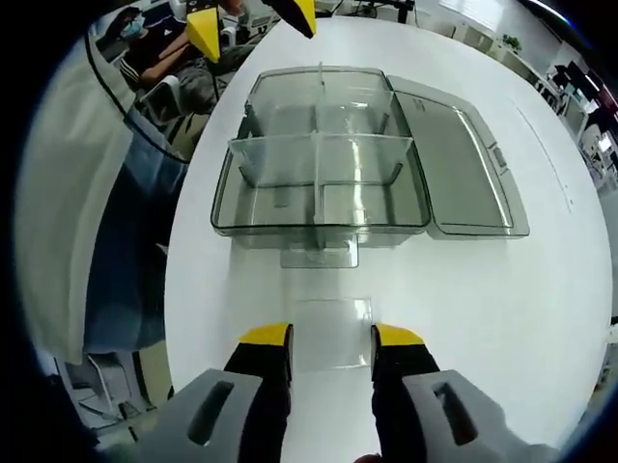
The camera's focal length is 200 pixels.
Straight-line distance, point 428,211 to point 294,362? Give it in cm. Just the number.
12.5
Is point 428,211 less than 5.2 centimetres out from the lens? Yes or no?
no
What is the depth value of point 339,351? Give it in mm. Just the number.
120
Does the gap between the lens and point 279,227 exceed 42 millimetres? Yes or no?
yes
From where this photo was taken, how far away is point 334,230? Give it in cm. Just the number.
9.4
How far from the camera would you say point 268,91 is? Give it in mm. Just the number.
159
